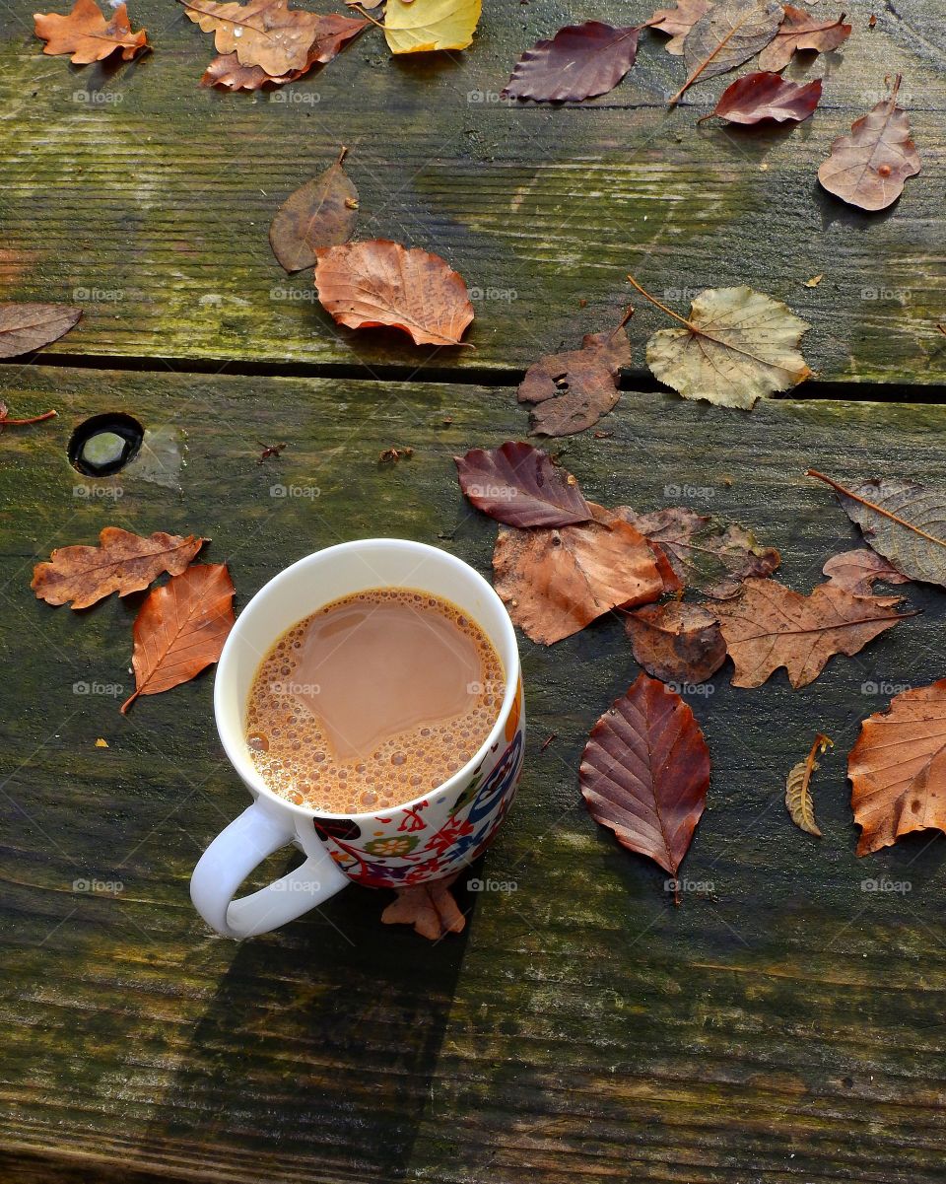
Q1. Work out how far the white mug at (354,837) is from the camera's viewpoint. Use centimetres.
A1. 39.1cm

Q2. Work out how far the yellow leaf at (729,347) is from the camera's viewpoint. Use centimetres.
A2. 51.6cm

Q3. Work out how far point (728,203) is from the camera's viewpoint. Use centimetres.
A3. 54.5cm

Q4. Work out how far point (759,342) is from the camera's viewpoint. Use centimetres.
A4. 51.6cm

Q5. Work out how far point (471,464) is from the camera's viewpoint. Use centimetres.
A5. 50.2cm

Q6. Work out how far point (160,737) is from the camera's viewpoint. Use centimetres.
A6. 47.1cm

